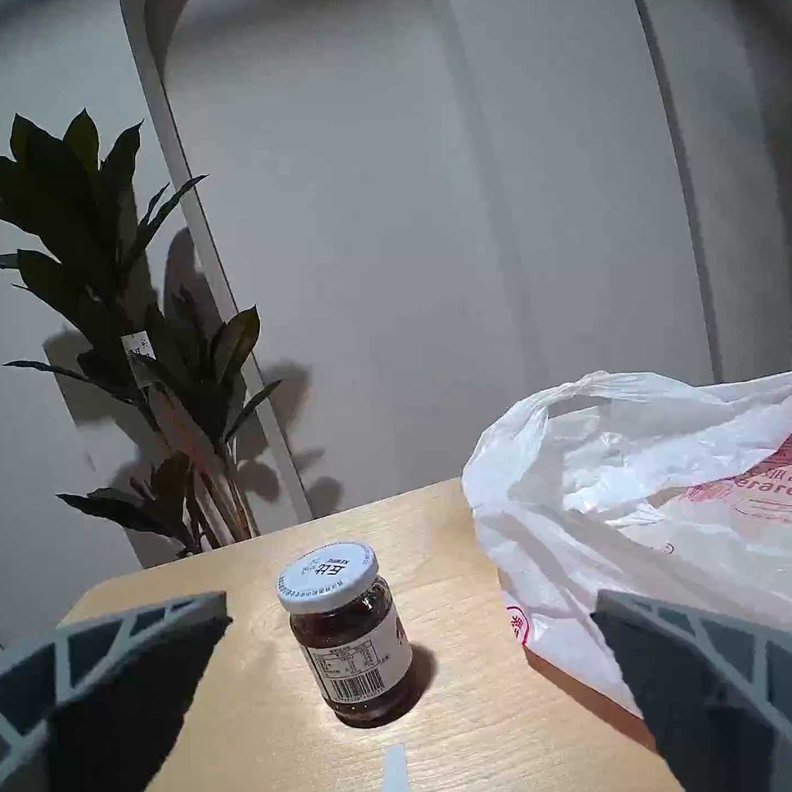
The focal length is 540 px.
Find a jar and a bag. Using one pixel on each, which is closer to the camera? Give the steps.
Jar: pixel (340, 606), depth ≈ 26.9 cm
Bag: pixel (637, 483), depth ≈ 42.4 cm
Comparison: 26.9 < 42.4
Closer: jar
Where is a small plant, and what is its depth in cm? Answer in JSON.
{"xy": [67, 195], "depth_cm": 101.8}
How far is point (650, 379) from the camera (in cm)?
45.5
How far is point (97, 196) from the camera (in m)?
1.076
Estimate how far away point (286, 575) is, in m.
0.291
